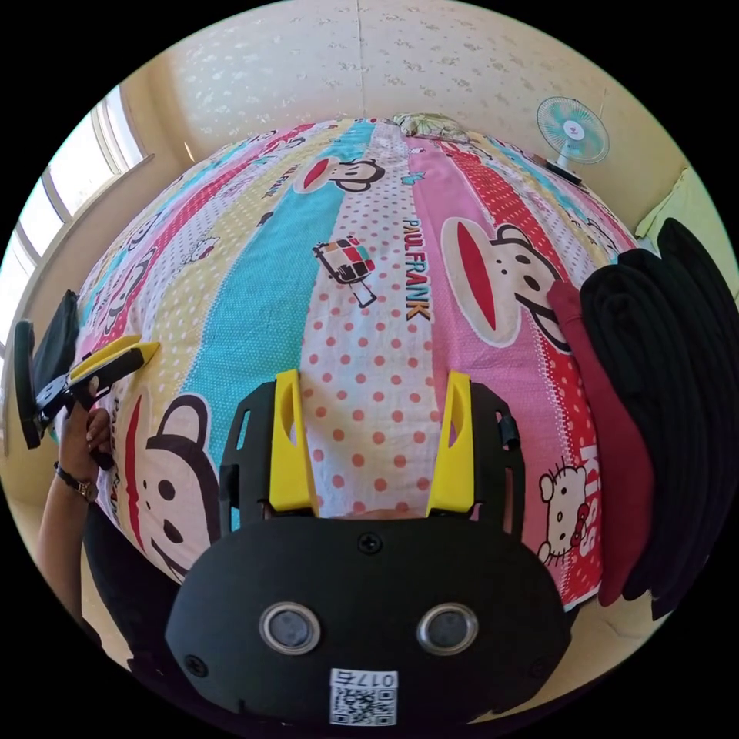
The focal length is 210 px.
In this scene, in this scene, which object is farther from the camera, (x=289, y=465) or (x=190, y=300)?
(x=190, y=300)

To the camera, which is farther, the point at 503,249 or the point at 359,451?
the point at 503,249

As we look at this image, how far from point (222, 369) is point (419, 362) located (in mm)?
151

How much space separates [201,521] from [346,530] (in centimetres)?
14.4

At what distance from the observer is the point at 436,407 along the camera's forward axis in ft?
0.44

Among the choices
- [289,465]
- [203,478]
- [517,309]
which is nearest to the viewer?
[289,465]

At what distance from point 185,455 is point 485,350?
242mm

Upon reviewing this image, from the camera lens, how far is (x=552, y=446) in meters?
0.12

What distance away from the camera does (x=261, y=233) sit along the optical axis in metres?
0.21

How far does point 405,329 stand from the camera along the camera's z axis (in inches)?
6.21

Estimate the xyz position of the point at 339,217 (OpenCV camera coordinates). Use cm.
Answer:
(-3.6, -19.0, 21.7)

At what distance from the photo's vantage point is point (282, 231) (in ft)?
0.69

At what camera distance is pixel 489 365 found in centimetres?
14.4

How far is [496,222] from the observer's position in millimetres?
211

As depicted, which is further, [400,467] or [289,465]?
[400,467]

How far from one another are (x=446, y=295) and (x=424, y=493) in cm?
15.1

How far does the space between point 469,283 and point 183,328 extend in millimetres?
276

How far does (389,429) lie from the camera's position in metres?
0.13

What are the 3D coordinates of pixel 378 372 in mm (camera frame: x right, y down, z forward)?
(6, -2, 145)

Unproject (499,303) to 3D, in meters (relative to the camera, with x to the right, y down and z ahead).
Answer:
(0.115, -0.064, 0.165)

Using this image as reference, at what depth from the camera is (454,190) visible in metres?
0.25

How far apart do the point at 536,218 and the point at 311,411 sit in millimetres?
416

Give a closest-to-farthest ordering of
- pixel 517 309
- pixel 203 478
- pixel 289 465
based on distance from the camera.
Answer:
pixel 289 465 → pixel 203 478 → pixel 517 309
